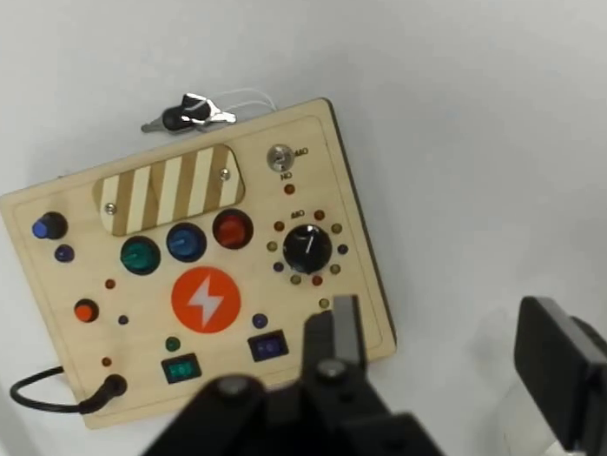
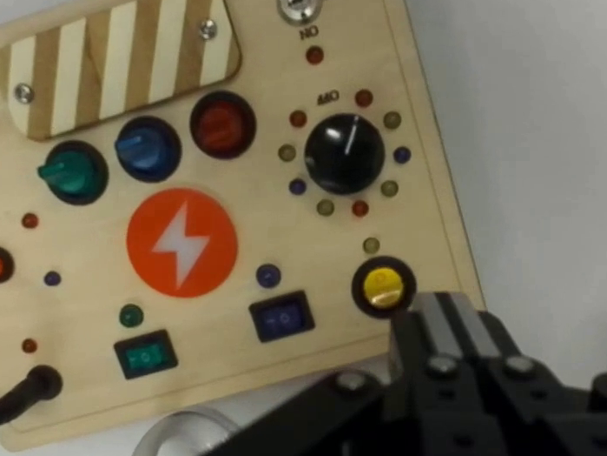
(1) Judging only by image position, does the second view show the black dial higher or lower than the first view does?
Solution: Higher
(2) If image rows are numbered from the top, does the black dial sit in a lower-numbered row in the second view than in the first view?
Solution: Yes
